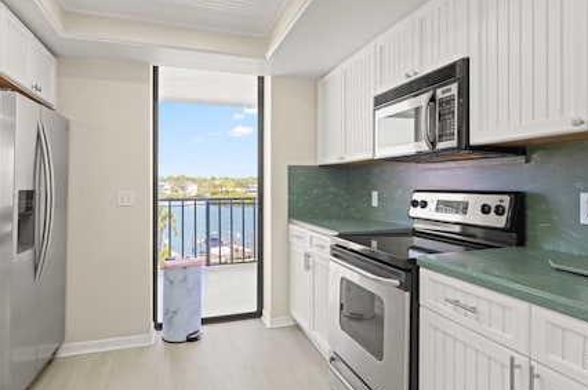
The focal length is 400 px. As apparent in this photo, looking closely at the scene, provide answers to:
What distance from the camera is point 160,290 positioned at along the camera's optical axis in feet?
12.1

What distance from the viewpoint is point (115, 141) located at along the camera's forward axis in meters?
3.19

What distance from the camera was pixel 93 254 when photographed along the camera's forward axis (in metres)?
3.12

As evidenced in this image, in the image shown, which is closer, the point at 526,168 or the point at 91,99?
the point at 526,168

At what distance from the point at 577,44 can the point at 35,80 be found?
9.35 ft

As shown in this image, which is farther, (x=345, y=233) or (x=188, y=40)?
(x=188, y=40)

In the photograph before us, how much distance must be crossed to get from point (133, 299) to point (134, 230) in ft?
1.78

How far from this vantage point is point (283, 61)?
314cm

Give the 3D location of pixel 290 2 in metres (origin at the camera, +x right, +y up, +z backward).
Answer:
(-0.01, 1.19, -2.55)

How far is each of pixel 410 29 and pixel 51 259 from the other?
266 cm

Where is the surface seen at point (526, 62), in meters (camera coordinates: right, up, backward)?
(0.89, 0.50, -1.53)

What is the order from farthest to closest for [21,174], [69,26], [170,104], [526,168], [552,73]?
1. [170,104]
2. [69,26]
3. [21,174]
4. [526,168]
5. [552,73]

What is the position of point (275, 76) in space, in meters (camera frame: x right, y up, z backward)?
(-0.15, 1.03, -3.58)

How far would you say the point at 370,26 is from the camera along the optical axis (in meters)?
2.48

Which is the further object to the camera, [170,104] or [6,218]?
[170,104]

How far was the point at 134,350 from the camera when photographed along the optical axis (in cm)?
308

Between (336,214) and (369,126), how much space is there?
3.77ft

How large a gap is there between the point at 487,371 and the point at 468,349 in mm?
101

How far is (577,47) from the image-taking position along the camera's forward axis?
1.33 metres

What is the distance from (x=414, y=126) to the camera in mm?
2165

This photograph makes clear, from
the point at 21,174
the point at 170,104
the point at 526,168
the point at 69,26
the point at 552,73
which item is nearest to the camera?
the point at 552,73

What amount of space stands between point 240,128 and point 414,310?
2807mm

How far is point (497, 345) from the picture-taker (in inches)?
48.5
